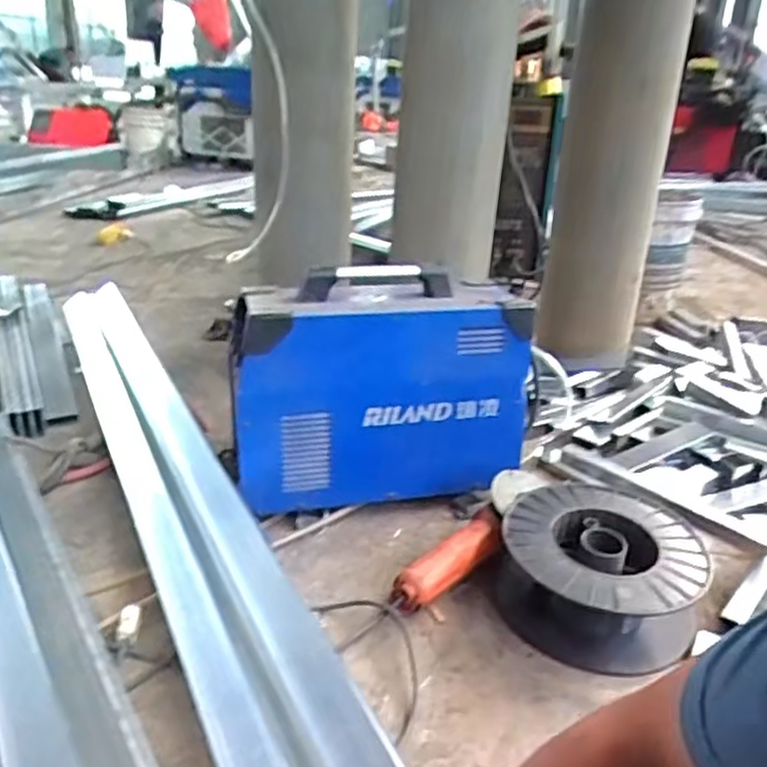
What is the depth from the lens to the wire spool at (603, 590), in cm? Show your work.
Edge pixels: (495, 578), (712, 578)
True size parallel to the image plane ≈ 29.1 cm
Size in the image = 712 − 495 = 217 px
Focal length ≈ 700 px
Distance = focal length × true size / size in the image = 700 × 29.1 / 217 = 93.9 cm
